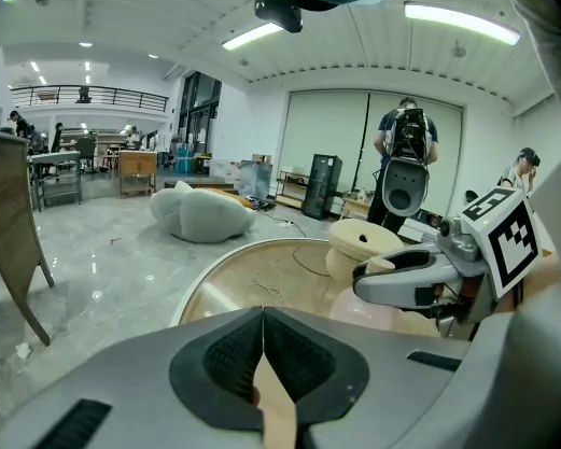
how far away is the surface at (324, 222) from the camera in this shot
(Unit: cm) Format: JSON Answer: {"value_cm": 269.0}
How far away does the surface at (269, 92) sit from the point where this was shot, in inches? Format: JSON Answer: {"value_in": 132.2}
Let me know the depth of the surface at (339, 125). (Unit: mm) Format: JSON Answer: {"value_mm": 3000}
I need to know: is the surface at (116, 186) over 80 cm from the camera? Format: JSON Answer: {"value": true}
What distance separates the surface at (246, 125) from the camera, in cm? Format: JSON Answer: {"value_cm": 391.0}
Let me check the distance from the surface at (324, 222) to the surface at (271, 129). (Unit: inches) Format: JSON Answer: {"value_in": 100.9}
